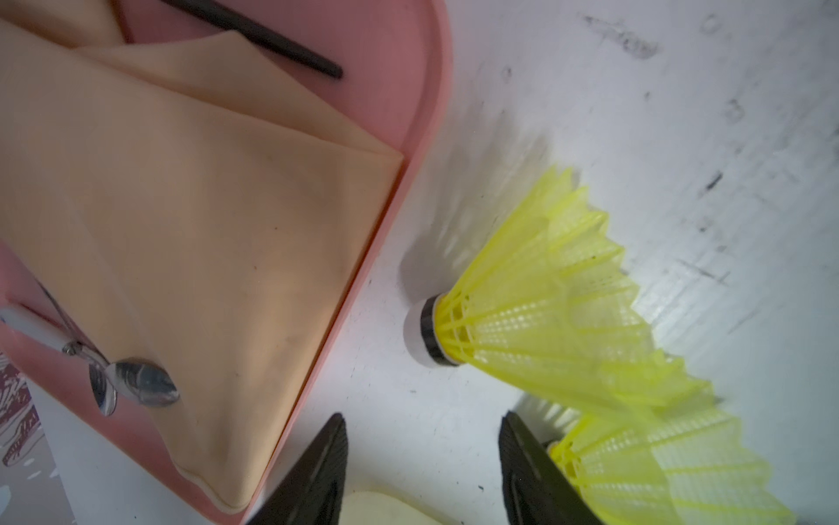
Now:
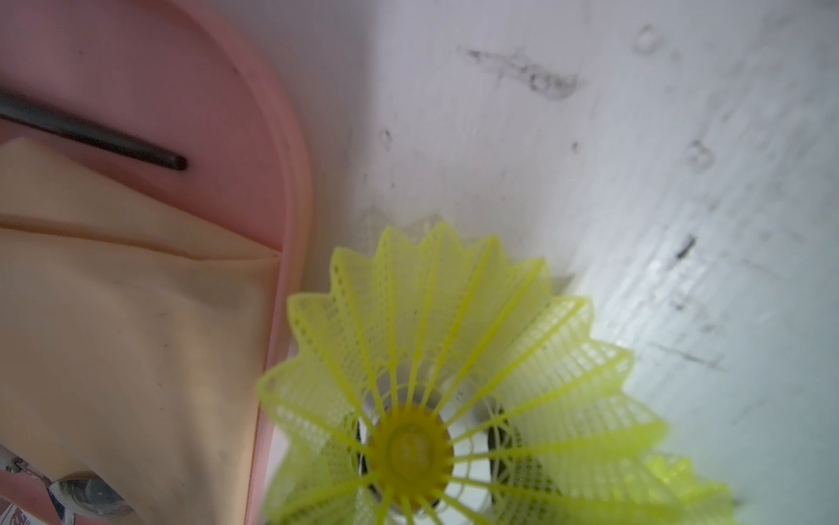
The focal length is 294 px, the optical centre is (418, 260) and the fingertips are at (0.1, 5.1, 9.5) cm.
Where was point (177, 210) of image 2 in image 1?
[333, 108]
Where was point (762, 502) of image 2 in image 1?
[740, 401]
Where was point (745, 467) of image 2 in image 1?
[731, 370]
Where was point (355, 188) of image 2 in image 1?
[472, 110]
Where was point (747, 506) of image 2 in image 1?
[726, 402]
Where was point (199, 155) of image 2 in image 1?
[353, 69]
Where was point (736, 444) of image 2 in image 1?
[728, 350]
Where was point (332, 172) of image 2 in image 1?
[457, 95]
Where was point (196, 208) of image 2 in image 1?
[343, 108]
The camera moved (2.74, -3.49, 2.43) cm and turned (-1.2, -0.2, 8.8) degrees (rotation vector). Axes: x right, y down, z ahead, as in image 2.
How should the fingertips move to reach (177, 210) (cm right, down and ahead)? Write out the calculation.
Same point in image 1: (333, 108)
Lens distortion: small
Without the rotation = (333, 108) rotated by (1.2, 0.2, -8.8) degrees = (310, 115)
Shift in x = 310 - 177 = 133 px
Pixels from centre = 310 - 418 = -108 px
Depth = (focal length · move right - pixels from centre · move ahead) / shift = (294 · 2.74 - (-108) · 2.43) / 133 = (805.56 - (-262.44)) / 133 = 1068 / 133 = 8.0 cm
Right of the camera = (x - centre x) · depth / focal length = (177 - 418) · 8.0 / 294 = -6.6 cm
Down from the camera = (y - centre y) · depth / focal length = (210 - 260) · 8.0 / 294 = -1.4 cm
Offset = (right, down, depth) - fingertips = (-6.6, -1.4, 8.0) - (0.1, 5.1, 9.5) = (-6.7, -6.5, -1.5) cm
If I closed now, would that point be between the fingertips? no
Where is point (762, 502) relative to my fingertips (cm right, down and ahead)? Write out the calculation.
Same point in image 1: (740, 401)
Lens distortion: small
Without the rotation = (740, 401) rotated by (1.2, 0.2, -8.8) degrees = (757, 344)
Shift in y = 344 - 502 = -158 px
Pixels from centre = 344 - 260 = 84 px
Depth = (focal length · move down - pixels from centre · move ahead) / shift = (294 · (-3.49) - 84 · 2.43) / (-158) = (-1026.06 - 204.12) / (-158) = -1230.18 / (-158) = 7.8 cm
Right of the camera ≈ 9.1 cm
Down from the camera ≈ 6.0 cm
Offset = (right, down, depth) - fingertips = (9.1, 6.0, 7.8) - (0.1, 5.1, 9.5) = (9.0, 0.9, -1.7) cm
If I closed now, would that point be between the fingertips? no
